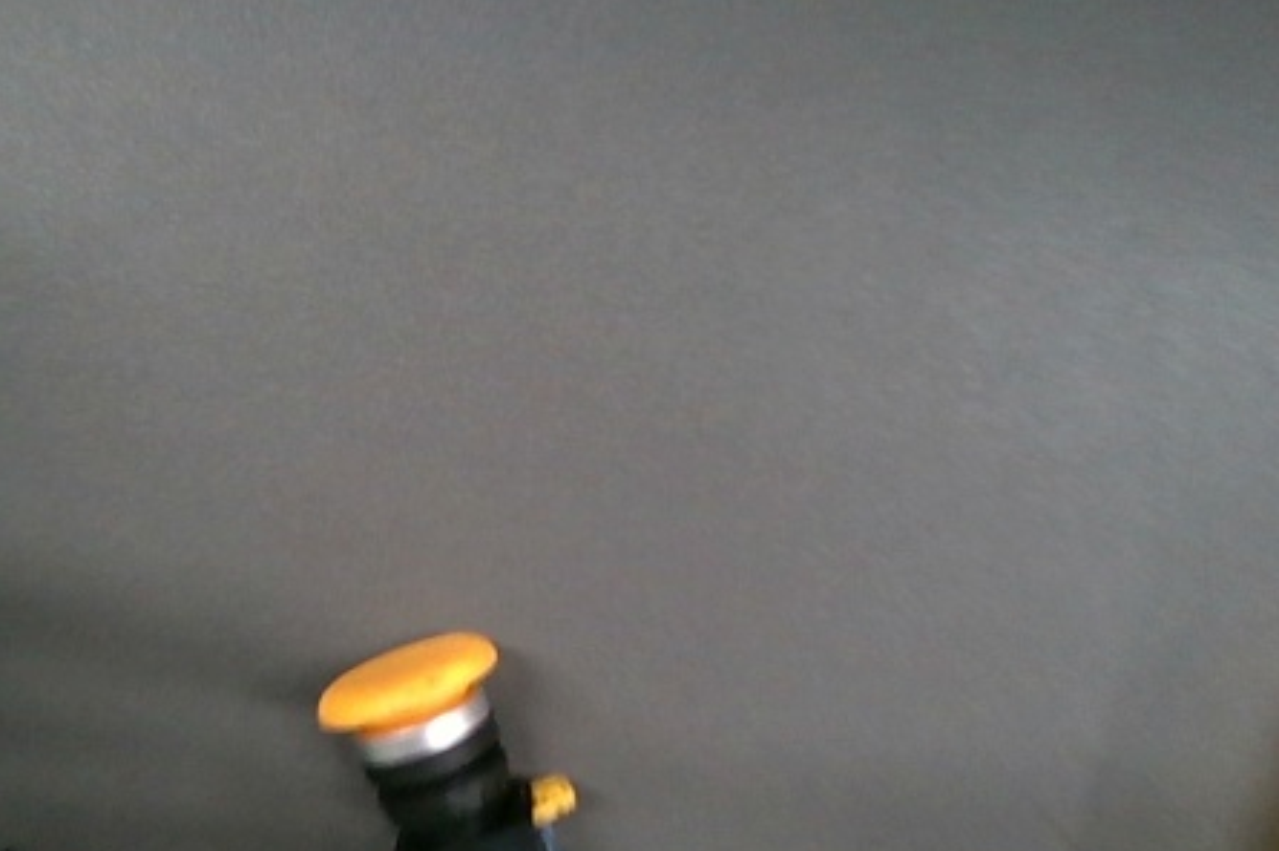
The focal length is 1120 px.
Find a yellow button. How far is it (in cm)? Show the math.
Position in the image: (423, 679)
Endpoints: (319, 721), (495, 650)
Apparent size = sqrt((495 - 319)**2 + (721 - 650)**2) = 190 px
Physical size ~ 3.9 cm
Distance = focal length * physical size / apparent size = 1120 * 3.9 / 190 = 23.0 cm
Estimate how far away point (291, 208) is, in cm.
23.8
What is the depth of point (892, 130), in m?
0.24
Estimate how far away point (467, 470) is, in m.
0.24
